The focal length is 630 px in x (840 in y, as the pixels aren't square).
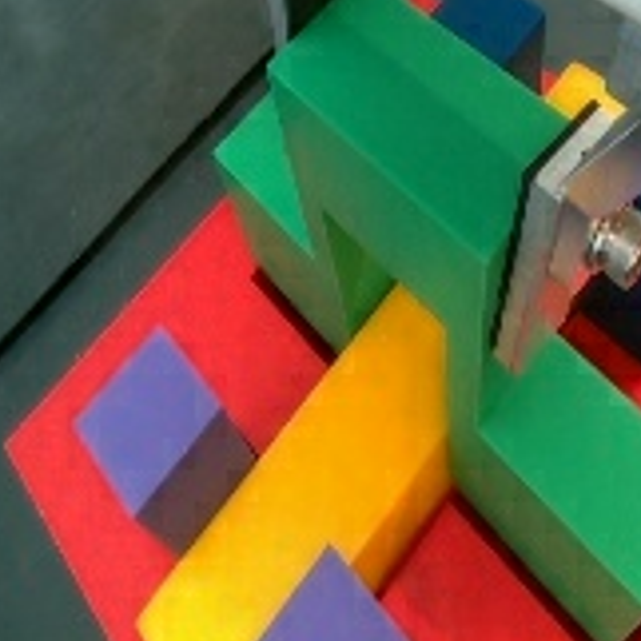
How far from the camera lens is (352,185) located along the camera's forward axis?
143mm

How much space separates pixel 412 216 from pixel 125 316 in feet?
0.520

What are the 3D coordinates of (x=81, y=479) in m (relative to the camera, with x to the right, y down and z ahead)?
(-0.085, 0.043, 0.228)

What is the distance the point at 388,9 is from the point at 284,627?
0.108 m

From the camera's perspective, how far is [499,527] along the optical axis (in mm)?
191

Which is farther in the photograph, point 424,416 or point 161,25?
point 161,25

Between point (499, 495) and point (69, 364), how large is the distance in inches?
9.07

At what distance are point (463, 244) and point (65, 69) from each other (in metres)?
0.282

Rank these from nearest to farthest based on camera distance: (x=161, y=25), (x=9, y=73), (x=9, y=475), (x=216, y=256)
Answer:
(x=216, y=256)
(x=9, y=475)
(x=9, y=73)
(x=161, y=25)

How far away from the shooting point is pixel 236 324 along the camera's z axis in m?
0.239

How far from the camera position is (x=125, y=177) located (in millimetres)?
347

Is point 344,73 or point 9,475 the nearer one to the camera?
point 344,73

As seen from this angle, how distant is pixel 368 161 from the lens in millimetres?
131

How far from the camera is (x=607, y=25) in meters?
0.329

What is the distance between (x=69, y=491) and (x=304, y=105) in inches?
5.75

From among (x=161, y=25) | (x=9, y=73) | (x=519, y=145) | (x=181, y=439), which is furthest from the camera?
(x=161, y=25)

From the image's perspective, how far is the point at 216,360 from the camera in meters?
0.235

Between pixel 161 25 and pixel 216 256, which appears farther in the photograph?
pixel 161 25

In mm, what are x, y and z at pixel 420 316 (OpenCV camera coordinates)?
(31, -1, 190)

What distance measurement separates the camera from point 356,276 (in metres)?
0.197

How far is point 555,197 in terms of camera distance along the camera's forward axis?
0.342 feet

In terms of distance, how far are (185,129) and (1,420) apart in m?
0.147

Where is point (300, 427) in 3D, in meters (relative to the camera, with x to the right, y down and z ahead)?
(-0.006, 0.024, 0.183)
